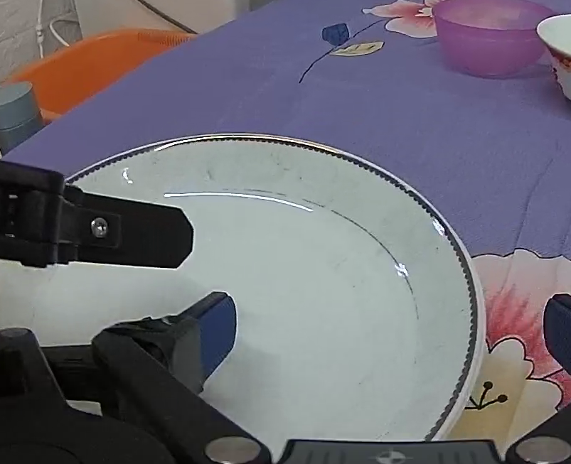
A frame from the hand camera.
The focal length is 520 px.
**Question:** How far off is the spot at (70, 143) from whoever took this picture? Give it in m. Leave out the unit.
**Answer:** 0.365

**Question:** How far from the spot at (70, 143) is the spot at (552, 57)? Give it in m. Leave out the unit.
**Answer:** 0.339

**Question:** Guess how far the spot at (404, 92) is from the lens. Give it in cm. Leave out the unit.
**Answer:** 35.9

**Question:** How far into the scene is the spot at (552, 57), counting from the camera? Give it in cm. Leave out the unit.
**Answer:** 28.8

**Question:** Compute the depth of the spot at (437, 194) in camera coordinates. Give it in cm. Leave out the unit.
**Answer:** 26.2

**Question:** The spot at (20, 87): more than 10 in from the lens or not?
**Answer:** Yes

